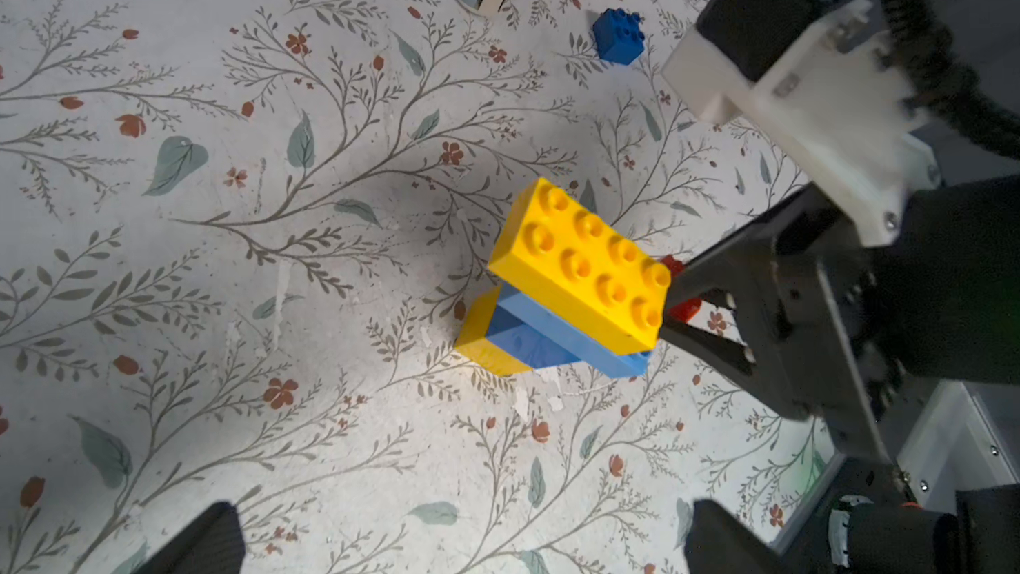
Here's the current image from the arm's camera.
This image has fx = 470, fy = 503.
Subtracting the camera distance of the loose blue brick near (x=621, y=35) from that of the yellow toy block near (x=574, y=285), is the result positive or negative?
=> negative
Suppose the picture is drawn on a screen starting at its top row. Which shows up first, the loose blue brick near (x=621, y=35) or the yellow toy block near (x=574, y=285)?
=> the loose blue brick
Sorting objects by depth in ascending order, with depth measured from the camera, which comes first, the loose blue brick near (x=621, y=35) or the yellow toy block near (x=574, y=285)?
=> the yellow toy block
